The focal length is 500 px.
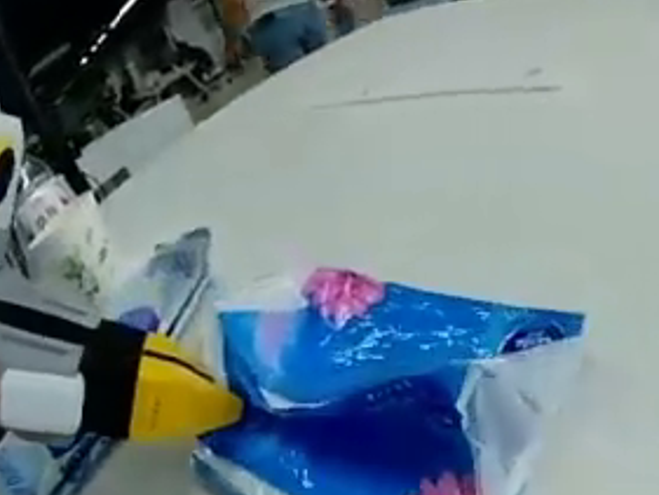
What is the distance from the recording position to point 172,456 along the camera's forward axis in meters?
0.203

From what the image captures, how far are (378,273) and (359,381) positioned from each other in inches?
3.01

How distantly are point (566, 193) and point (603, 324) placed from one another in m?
0.093

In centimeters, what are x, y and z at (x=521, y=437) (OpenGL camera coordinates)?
(5.1, -5.2, -12.1)

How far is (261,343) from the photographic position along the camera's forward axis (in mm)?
194

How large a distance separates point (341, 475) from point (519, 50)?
1.537 ft

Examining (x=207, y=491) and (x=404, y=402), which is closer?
(x=404, y=402)

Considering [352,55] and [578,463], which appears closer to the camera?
[578,463]

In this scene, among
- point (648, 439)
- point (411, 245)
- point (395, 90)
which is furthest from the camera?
point (395, 90)

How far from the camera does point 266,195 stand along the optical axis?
1.324 feet

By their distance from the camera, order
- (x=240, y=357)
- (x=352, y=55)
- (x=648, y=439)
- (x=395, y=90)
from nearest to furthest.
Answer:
(x=648, y=439)
(x=240, y=357)
(x=395, y=90)
(x=352, y=55)

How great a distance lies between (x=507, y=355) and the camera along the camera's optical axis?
0.440 ft

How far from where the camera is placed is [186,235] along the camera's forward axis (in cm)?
32.0

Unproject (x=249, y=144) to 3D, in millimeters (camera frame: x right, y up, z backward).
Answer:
(-99, 123, -583)

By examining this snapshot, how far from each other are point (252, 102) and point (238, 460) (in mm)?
775

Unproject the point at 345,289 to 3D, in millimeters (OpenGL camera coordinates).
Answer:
(7, -17, -207)

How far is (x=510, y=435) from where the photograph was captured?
12.0cm

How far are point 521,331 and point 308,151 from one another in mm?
327

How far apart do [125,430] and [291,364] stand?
0.069 metres

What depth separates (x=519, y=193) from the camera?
23.9cm

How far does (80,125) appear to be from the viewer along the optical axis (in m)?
5.519

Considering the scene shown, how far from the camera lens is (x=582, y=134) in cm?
26.4

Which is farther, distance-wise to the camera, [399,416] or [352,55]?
[352,55]
